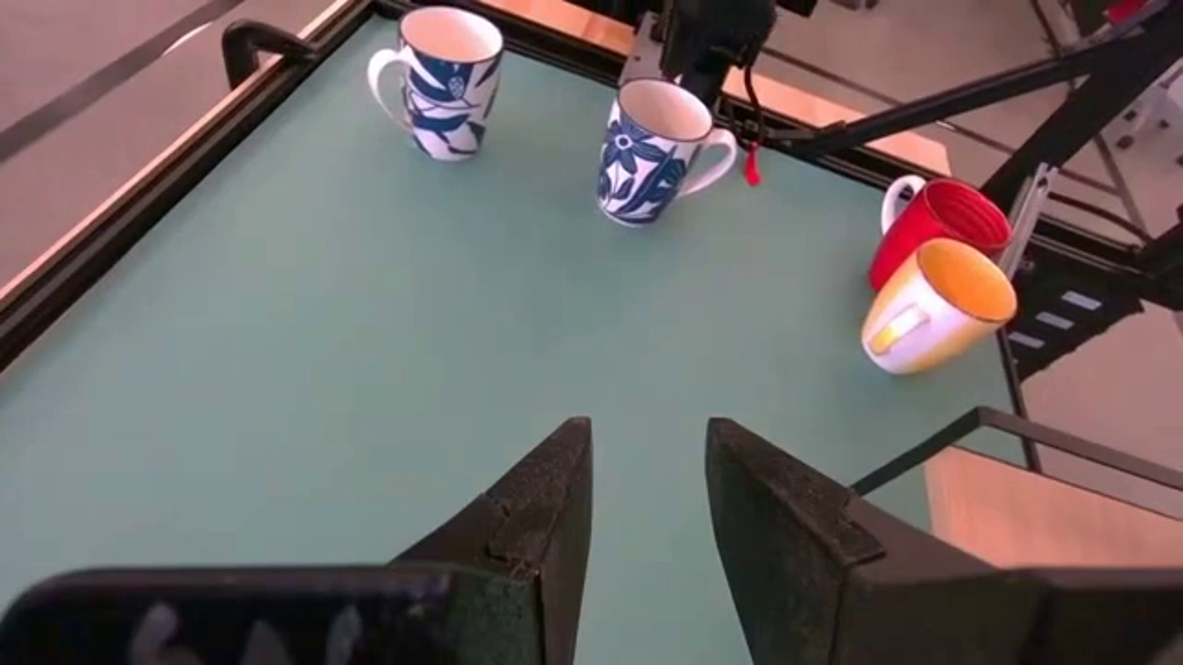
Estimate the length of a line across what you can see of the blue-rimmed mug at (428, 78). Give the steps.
Physical size ≈ 10.1 cm
Opposite edges: (371, 62), (493, 97)
Size in pixels = √((493 - 371)² + (97 - 62)²) = 127 px
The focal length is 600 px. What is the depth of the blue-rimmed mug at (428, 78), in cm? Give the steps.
Distance = focal length · physical size / size in pixels = 600 · 10.1 / 127 = 47.7 cm
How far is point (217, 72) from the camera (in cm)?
190.4
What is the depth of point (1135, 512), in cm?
31.4
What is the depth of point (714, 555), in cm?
40.3
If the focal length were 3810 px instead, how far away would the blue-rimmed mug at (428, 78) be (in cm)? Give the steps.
Distance = focal length · physical size / size in pixels = 3810 · 10.1 / 127 = 303.0 cm
